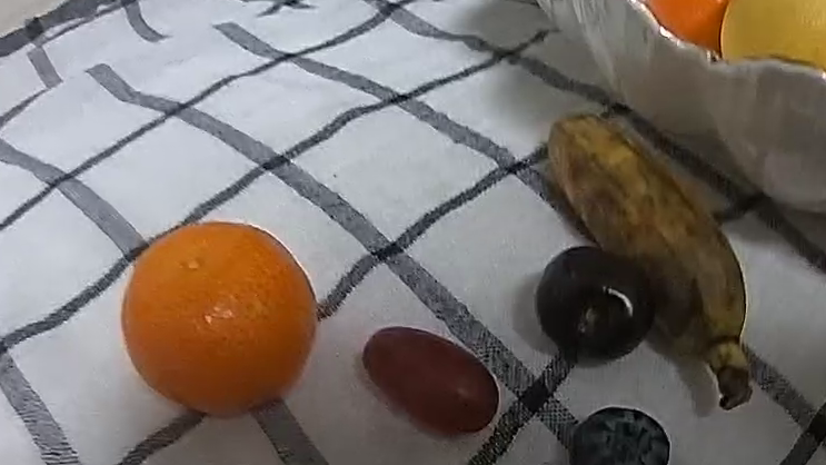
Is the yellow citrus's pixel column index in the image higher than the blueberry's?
yes
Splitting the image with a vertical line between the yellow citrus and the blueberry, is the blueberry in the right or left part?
left
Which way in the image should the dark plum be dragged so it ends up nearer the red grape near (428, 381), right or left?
left
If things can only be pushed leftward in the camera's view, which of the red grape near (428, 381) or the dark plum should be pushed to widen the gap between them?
the red grape
